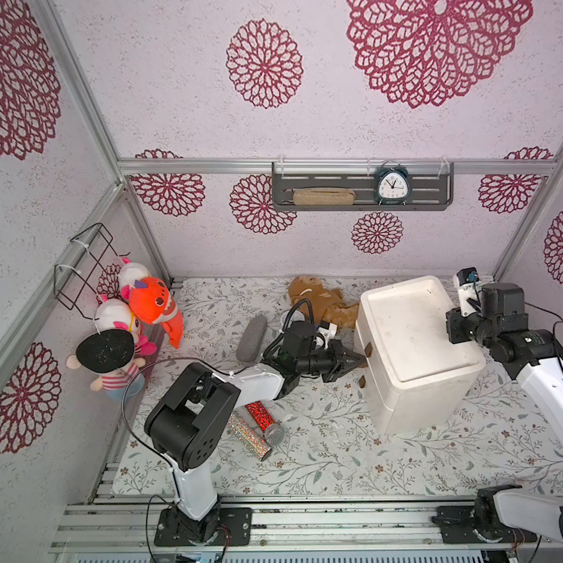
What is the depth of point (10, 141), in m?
0.635
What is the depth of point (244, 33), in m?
0.739
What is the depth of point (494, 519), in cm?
65.6
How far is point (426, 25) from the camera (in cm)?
72.8
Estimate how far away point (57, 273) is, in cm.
73.0
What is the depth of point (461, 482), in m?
0.818
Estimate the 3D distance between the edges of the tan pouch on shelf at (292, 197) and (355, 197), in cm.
16.6
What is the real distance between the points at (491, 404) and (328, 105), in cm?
87.3
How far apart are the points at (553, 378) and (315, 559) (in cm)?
58.3
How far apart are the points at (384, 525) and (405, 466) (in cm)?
13.7
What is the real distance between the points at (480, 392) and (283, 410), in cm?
54.2
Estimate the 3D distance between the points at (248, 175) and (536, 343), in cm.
82.5
